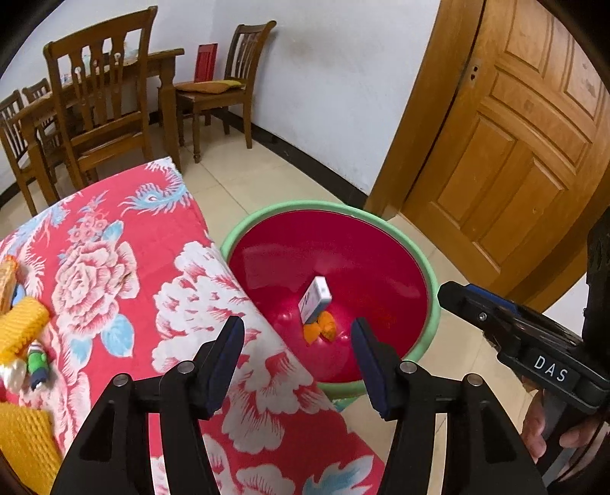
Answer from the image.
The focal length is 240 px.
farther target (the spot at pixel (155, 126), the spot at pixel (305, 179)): spot at pixel (155, 126)
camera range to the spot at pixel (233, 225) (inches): 39.9
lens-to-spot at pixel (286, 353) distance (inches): 6.4
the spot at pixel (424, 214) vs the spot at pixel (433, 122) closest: spot at pixel (433, 122)
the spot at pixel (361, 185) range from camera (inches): 44.1
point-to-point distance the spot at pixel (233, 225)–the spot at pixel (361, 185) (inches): 25.9
